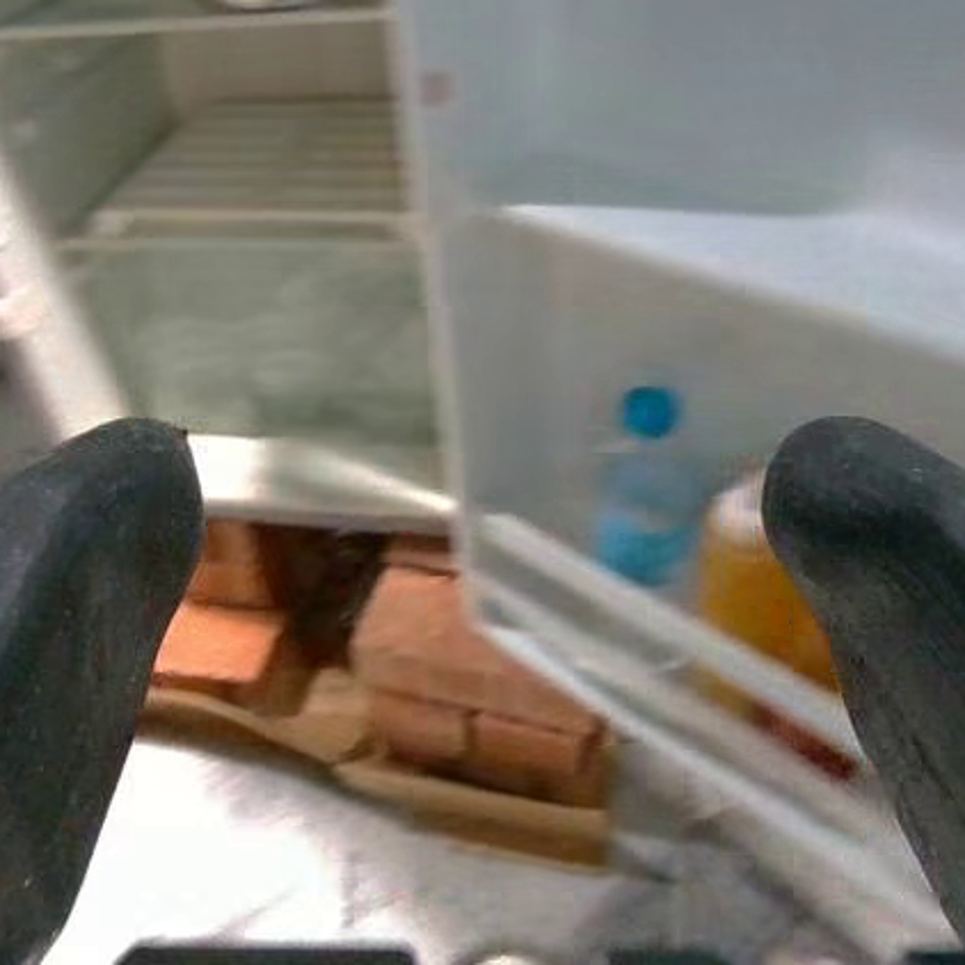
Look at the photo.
Prompt: Width of the small bottle seen at (648, 513) greater than 2.5 cm? (Y/N)
Response: Y

